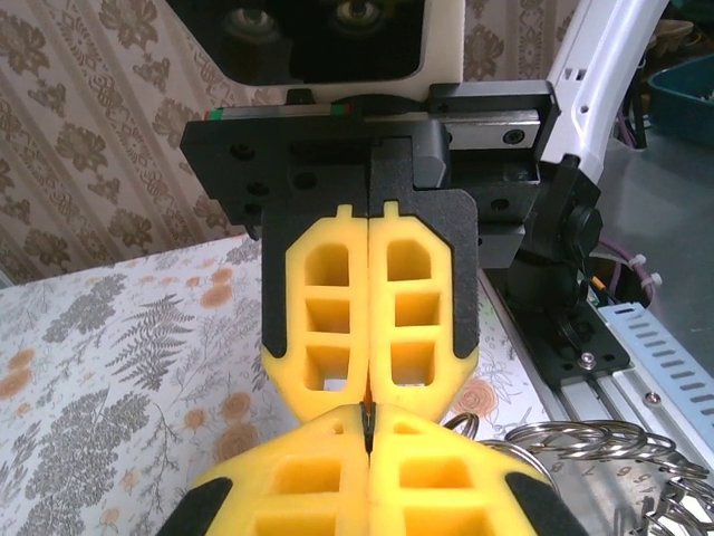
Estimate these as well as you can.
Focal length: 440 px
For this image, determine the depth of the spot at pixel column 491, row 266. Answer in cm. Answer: Approximately 16.2cm.
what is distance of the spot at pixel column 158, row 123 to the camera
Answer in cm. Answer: That's 59.0cm.
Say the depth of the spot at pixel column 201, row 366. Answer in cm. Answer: The depth is 44.8cm.
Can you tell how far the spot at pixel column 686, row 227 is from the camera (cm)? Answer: Its depth is about 47.0cm.
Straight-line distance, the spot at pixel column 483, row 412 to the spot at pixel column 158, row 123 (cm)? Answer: My estimate is 54.5cm.
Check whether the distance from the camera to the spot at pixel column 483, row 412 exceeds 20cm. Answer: Yep.
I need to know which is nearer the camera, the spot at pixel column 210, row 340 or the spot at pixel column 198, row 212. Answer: Pretty sure it's the spot at pixel column 210, row 340.
